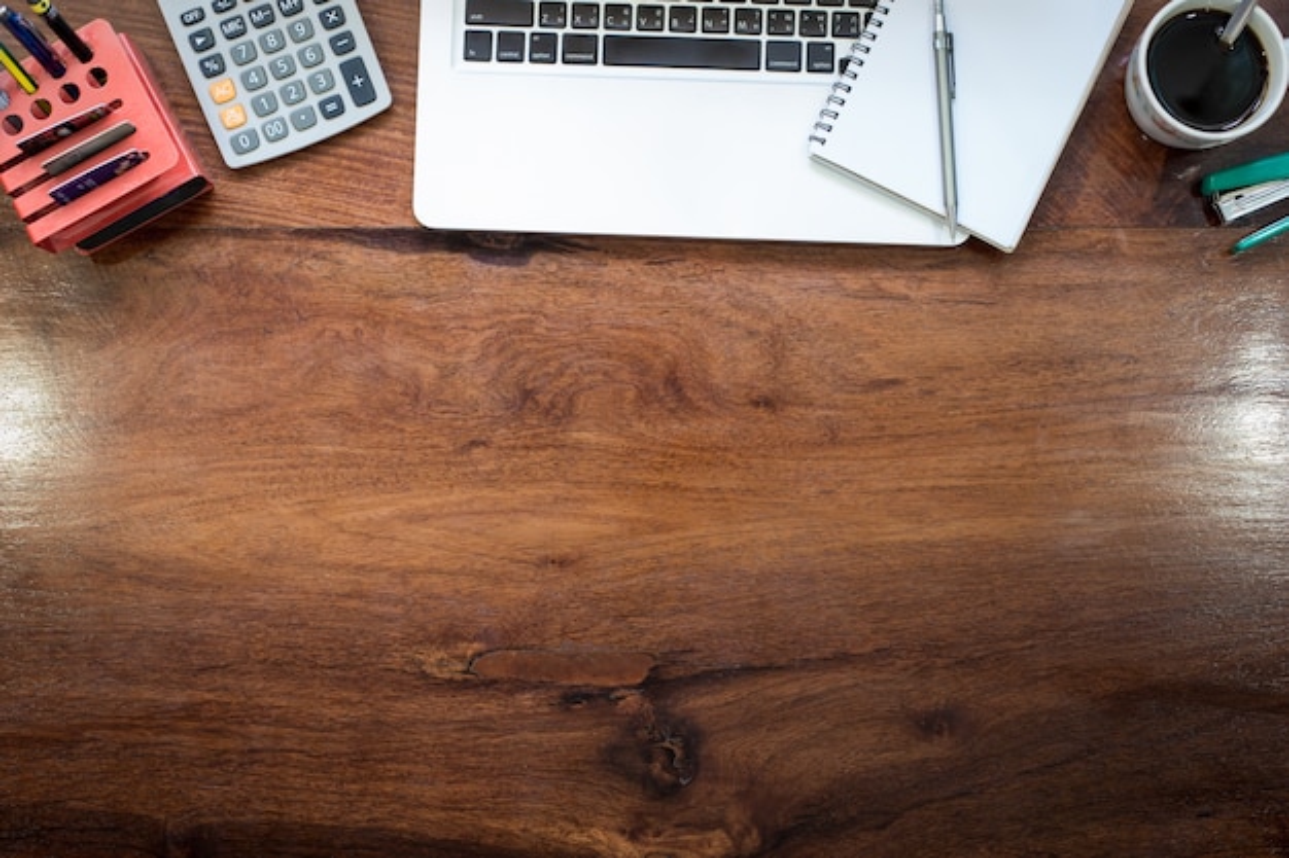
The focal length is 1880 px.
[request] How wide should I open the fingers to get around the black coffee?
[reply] 7.0 cm
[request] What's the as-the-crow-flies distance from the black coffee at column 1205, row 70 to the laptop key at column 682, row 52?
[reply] 29.8 cm
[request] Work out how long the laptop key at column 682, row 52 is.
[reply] 9.0 cm
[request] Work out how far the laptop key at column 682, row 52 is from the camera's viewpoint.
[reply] 108.6 cm
